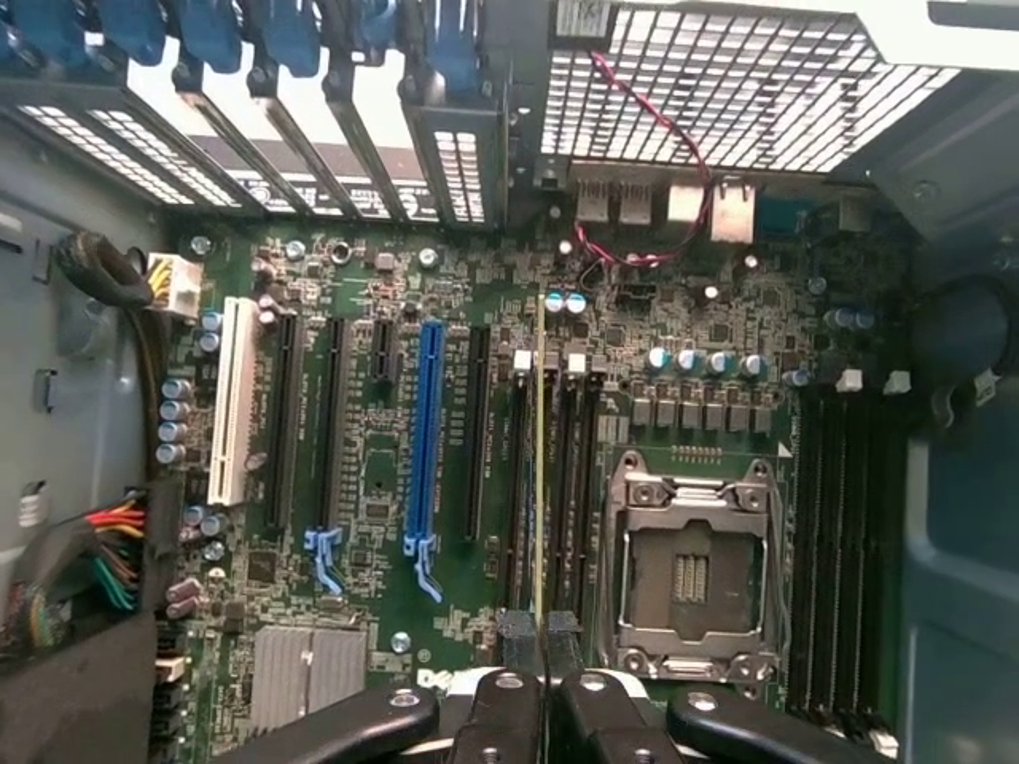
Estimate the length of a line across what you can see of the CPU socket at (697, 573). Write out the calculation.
Actual span: about 7.4 cm
Edges: (600, 566), (773, 579)
Span in the image = sqrt((773 - 600)^2 + (579 - 566)^2) = 173 px
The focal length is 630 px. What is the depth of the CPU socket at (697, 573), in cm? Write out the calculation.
Depth = focal length * actual span / span in the image = 630 * 7.4 / 173 = 26.9 cm
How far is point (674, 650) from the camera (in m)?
0.261
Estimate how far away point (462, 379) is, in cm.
27.3
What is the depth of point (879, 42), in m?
0.136
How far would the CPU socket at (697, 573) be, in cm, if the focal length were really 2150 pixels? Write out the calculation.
Depth = focal length * actual span / span in the image = 2150 * 7.4 / 173 = 92.0 cm
